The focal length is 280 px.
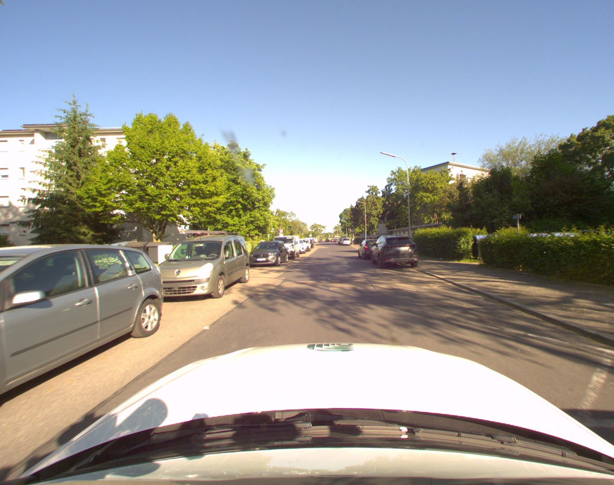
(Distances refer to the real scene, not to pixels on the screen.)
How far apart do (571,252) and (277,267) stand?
514 inches

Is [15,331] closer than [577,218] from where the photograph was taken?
Yes

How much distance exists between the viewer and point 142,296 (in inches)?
190

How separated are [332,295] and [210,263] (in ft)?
11.3

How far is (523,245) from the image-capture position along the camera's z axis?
32.6 feet

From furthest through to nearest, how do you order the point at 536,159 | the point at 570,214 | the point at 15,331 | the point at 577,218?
the point at 536,159 > the point at 577,218 > the point at 570,214 > the point at 15,331

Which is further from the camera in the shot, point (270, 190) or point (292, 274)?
point (270, 190)

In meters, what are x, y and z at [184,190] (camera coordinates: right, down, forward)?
(-8.44, -3.59, 20.25)

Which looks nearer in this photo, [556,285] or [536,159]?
[556,285]

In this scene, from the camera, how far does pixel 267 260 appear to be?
16.6 meters

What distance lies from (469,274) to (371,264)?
6524 millimetres

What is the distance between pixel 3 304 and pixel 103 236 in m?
23.9

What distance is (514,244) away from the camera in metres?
10.3

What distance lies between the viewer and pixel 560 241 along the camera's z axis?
26.5 ft

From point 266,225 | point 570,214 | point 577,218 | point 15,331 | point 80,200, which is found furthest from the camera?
point 266,225

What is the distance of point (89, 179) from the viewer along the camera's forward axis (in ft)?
64.4

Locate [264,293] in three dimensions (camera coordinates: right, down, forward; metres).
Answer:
(-1.22, 1.49, 8.52)

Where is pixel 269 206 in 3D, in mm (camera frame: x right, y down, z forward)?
(-3651, -3574, 28831)

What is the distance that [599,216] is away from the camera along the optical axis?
17082 millimetres

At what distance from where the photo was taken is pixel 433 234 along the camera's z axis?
18.7 meters

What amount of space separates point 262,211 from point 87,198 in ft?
44.6

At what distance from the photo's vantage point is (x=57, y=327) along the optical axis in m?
3.40

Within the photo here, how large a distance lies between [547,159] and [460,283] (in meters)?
16.7
